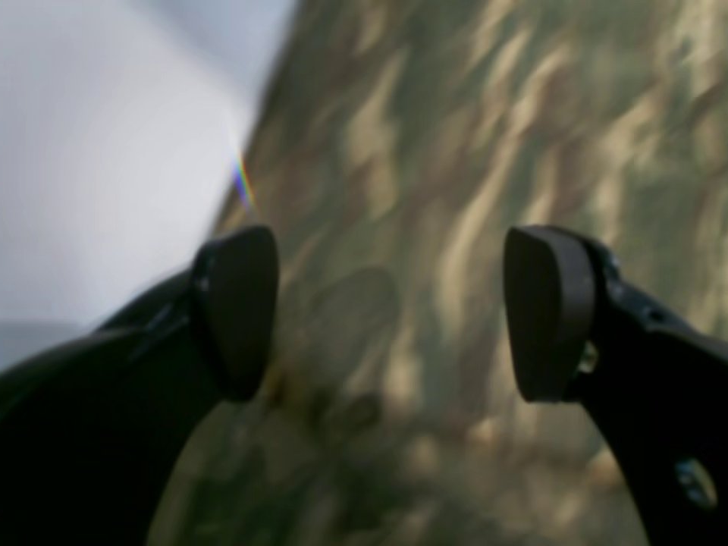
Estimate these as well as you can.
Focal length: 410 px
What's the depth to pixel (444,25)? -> 175 mm from the camera.
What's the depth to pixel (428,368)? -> 151 mm from the camera.
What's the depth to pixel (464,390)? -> 153 mm from the camera.
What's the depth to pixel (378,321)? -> 152 mm from the camera.
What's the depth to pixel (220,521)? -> 135 mm from the camera.
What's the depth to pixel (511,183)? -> 170 mm from the camera.
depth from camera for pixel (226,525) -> Approximately 136 mm.
